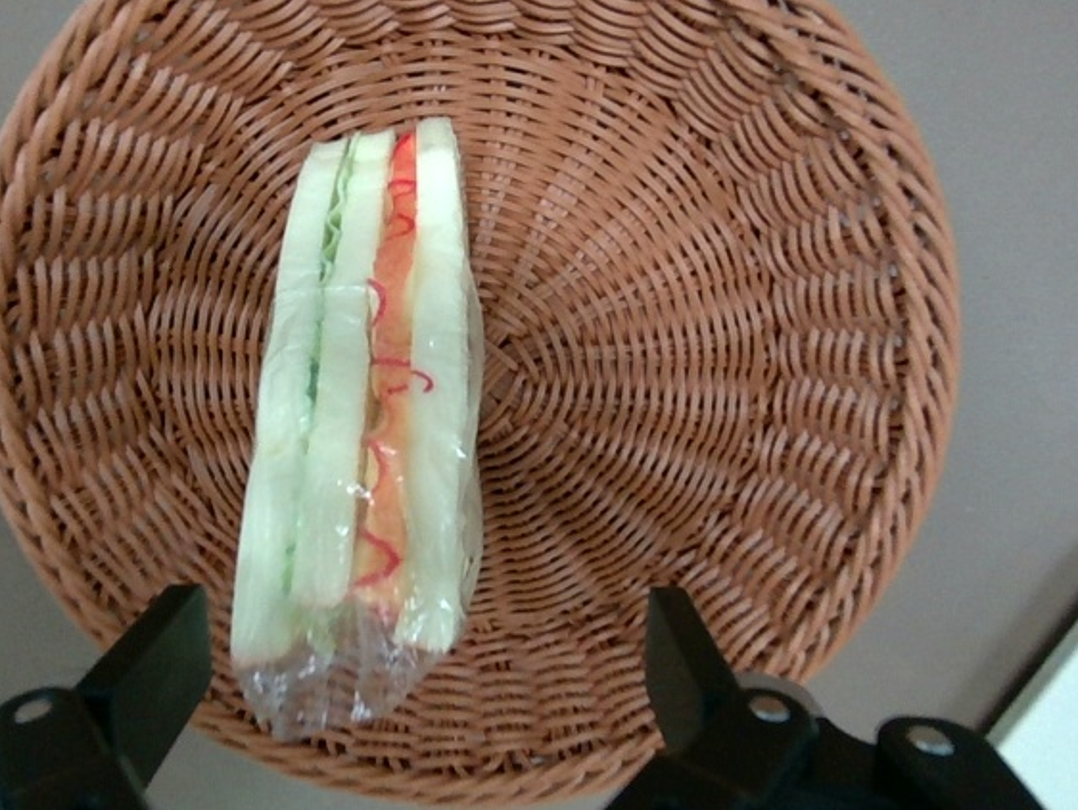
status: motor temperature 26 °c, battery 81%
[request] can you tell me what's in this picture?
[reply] a sandwich in clear plastic wrap is lying in a round brown wicker basket on a grey surface, with two black gripper fingers at the bottom of the view.
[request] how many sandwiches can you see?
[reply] just one
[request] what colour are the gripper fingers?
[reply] the gripper fingers are black.
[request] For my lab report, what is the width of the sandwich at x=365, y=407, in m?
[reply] From the image, the width of the sandwich at x=365, y=407 is estimated at 0.052 metres.
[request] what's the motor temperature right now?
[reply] 26 °c
